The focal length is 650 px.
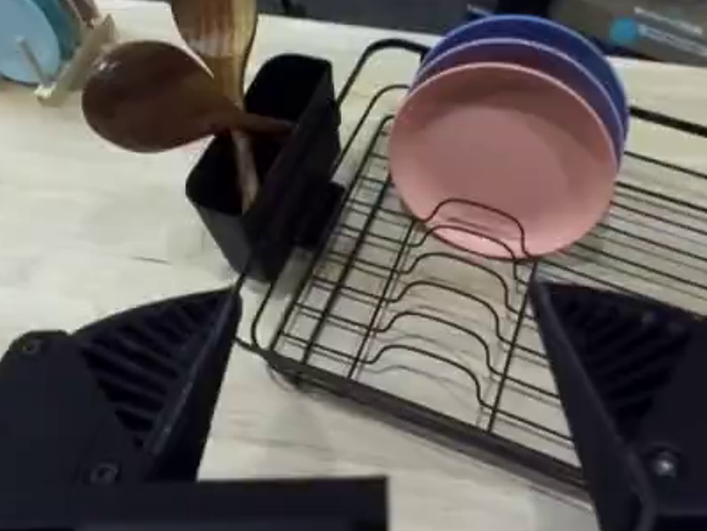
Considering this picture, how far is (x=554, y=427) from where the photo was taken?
481mm

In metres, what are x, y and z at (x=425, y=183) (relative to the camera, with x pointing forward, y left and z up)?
(0.534, -0.060, 0.069)

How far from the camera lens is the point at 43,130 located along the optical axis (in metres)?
0.63

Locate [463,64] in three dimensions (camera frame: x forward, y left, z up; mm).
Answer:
(462, -80, 146)

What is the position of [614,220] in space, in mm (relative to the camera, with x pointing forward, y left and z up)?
(569, -233, 40)

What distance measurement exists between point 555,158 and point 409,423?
22.9 centimetres

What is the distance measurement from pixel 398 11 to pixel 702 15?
0.89 m

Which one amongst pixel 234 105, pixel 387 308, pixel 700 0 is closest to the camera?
pixel 234 105

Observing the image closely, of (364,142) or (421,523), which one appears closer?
(421,523)

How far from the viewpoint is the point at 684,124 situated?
1.653 ft

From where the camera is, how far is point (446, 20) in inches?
77.09

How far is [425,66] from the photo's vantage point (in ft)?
1.60

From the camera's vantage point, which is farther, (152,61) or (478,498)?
(478,498)

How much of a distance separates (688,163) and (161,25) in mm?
560

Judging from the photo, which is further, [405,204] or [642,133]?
[642,133]

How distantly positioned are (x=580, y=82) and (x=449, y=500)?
306mm

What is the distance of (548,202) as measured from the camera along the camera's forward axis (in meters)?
0.51

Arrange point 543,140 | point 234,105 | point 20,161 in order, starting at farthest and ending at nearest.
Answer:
1. point 20,161
2. point 543,140
3. point 234,105

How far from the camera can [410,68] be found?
2.181ft

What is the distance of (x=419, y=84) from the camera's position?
0.48m

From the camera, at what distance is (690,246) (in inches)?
21.87

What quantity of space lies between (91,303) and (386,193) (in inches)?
10.47

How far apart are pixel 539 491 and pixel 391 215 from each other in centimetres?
25.2
